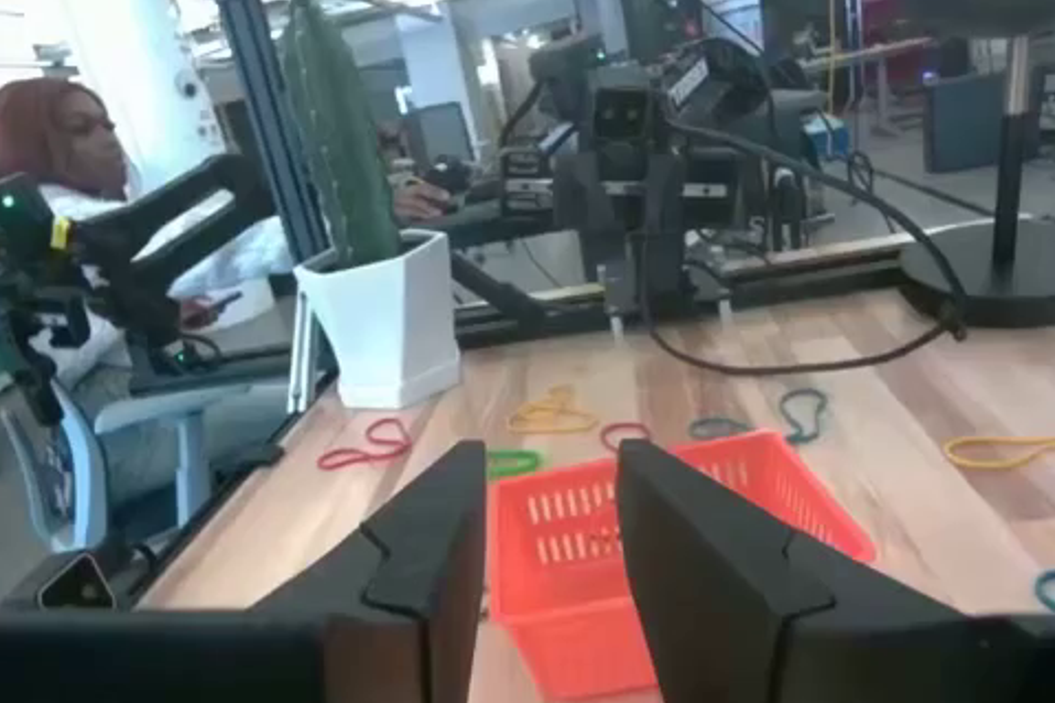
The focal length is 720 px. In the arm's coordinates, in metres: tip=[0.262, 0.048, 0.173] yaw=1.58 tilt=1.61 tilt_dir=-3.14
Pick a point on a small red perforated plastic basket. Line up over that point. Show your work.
Small red perforated plastic basket: pixel (562, 530)
Where the gripper would land: below the picture
Offset right in the picture: about 0.003 m
Offset up in the picture: about 0.236 m
Picture right, in the arm's axes = (cos(yaw), sin(yaw)) = (cos(1.58), sin(1.58)) = (-0.009, 1.000)
Picture up, in the arm's axes = (-sin(yaw), cos(yaw)) = (-1.000, -0.009)
Move = offset right * picture right + offset up * picture up = 0.003 * (-0.009, 1.000) + 0.236 * (-1.000, -0.009) = (-0.236, 0.001) m
New position = tip + move = (0.262, 0.048) + (-0.236, 0.001) = (0.026, 0.049) m
Length of the move = sqrt((-0.236)^2 + 0.001^2) = 0.236 m
Already lined up (within 0.02 m)? 0.236 >= 0.02, so no
